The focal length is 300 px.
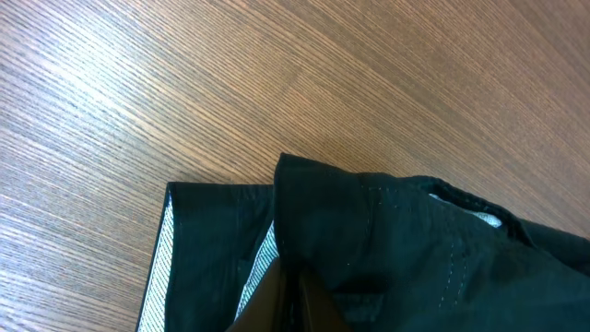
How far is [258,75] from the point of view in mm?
205

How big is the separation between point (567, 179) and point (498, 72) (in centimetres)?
14.1

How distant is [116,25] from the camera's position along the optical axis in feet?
0.58

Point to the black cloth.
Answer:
(416, 249)

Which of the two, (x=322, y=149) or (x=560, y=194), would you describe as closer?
(x=322, y=149)

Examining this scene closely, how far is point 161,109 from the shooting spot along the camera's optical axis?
186mm

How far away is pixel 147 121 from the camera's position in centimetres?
18.3

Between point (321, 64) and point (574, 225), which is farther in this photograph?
point (574, 225)

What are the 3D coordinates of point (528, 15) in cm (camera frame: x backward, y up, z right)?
(-28.7, 14.7, 22.6)

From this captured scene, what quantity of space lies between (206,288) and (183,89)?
12.8 cm

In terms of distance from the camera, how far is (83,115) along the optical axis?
0.17 meters

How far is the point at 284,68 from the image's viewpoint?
0.21 metres

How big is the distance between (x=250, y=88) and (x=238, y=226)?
93 mm

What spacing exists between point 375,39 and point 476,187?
0.16m

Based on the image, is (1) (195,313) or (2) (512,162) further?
(2) (512,162)

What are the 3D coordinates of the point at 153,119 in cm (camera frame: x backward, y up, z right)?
(-18.5, 2.9, -8.8)

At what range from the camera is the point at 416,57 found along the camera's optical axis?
24.6cm

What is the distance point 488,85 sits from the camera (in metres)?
0.27
